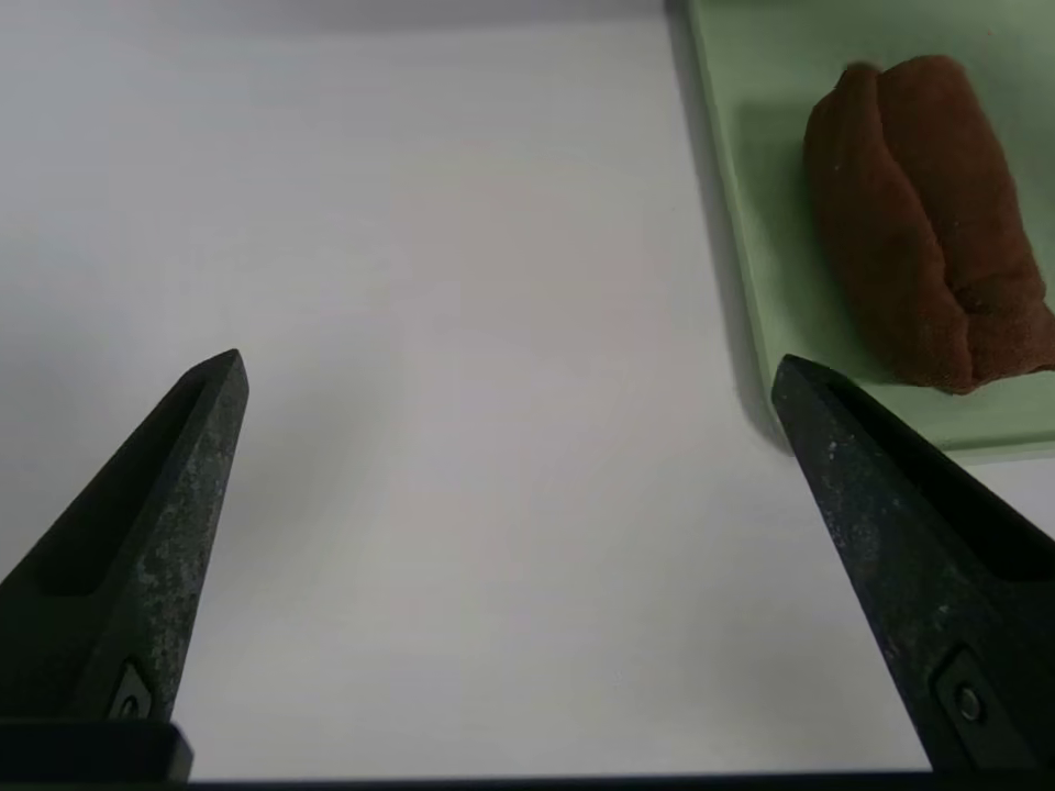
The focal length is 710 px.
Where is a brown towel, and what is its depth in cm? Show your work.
Pixel: (922, 234)
Edge pixels: (867, 65), (976, 387)
Span in the image = sqrt((976 - 867)**2 + (387 - 65)**2) = 340 px
Real span ~ 13.1 cm
Distance = focal length * real span / span in the image = 710 * 13.1 / 340 = 27.4 cm
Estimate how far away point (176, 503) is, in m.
0.09
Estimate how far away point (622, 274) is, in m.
0.31
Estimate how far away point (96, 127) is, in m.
0.32
